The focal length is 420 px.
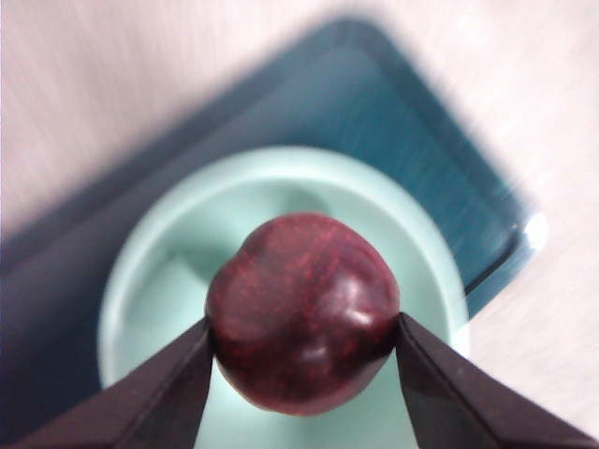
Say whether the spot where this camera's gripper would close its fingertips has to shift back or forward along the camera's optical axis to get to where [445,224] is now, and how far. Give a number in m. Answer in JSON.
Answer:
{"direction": "forward", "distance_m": 0.096}

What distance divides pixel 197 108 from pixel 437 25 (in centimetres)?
14.2

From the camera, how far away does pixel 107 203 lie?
20.0 cm

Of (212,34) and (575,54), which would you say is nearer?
(212,34)

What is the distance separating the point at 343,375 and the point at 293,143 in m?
0.139

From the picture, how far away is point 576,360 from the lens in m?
0.221

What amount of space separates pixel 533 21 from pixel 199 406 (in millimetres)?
270

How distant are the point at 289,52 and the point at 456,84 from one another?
94mm

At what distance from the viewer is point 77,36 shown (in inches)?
8.42

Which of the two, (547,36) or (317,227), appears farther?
(547,36)

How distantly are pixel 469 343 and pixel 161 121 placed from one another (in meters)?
0.189

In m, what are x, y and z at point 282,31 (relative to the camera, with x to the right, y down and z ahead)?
(-0.013, -0.104, 0.228)

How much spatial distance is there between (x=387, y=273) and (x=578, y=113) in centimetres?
20.0

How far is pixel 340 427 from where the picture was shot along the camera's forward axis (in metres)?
0.199

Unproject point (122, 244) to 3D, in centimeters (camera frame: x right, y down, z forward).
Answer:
(-8.6, 0.9, 19.8)

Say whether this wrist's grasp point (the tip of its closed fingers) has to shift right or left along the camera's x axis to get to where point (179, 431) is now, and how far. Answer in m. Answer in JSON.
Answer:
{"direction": "left", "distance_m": 0.029}

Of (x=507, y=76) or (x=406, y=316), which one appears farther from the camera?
(x=507, y=76)

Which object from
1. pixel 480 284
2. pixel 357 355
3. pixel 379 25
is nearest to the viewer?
pixel 357 355

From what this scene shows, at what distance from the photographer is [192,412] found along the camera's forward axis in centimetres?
10.1

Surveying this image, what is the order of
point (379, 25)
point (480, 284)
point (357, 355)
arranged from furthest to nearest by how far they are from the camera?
point (379, 25) > point (480, 284) > point (357, 355)

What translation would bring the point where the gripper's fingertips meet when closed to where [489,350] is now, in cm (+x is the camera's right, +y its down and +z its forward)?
(9.1, 3.4, 9.3)

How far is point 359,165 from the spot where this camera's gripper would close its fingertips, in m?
0.117

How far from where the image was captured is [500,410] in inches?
2.93

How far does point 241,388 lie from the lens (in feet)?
0.359

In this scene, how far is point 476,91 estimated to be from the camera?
9.37 inches

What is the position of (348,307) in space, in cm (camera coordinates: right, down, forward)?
(1.0, 2.0, 10.4)

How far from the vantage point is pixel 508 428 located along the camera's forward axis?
7.0 cm
